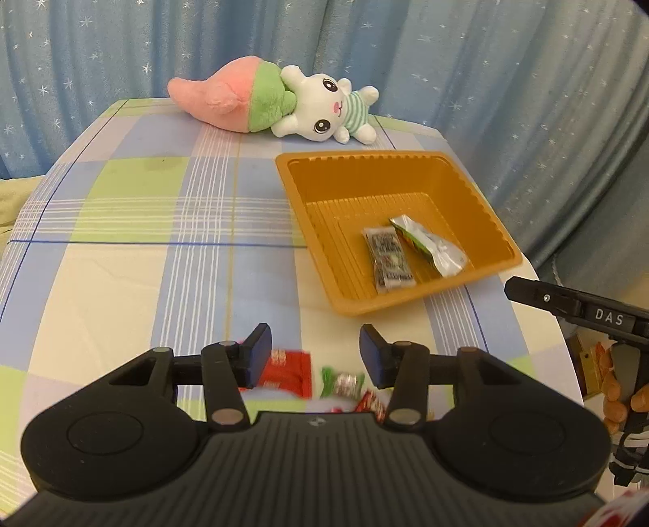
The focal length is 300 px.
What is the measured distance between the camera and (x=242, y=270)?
1.056 feet

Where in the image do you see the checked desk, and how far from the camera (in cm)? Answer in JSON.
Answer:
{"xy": [142, 203], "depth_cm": 35.3}

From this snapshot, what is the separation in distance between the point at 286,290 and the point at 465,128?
813 mm

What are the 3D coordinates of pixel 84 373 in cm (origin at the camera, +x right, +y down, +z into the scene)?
(-22.4, 11.3, 21.1)

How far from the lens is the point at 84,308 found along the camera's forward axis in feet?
0.82

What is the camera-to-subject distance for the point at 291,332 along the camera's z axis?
0.950ft

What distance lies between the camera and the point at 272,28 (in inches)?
19.47

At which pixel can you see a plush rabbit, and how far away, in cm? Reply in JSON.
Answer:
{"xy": [325, 108], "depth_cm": 45.9}

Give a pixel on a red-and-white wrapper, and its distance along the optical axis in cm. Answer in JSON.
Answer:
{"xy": [371, 403], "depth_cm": 23.9}

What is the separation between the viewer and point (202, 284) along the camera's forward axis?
11.90 inches

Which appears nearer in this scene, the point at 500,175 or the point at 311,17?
the point at 311,17

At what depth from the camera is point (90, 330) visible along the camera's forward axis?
24.0 cm

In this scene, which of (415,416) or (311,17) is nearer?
(415,416)

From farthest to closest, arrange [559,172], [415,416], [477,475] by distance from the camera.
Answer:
[559,172]
[415,416]
[477,475]

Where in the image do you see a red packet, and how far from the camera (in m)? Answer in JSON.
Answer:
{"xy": [290, 371], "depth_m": 0.244}

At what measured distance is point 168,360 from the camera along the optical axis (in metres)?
0.09

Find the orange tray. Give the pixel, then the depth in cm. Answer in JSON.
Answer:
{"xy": [483, 215], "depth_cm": 37.4}

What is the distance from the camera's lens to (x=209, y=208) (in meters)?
0.37

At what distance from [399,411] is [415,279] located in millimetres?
306

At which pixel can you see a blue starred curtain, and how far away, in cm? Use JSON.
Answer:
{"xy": [487, 61], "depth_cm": 61.3}

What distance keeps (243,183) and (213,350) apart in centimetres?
34.9

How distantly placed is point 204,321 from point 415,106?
697mm

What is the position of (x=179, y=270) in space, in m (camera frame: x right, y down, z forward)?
(-0.149, 0.015, 0.307)
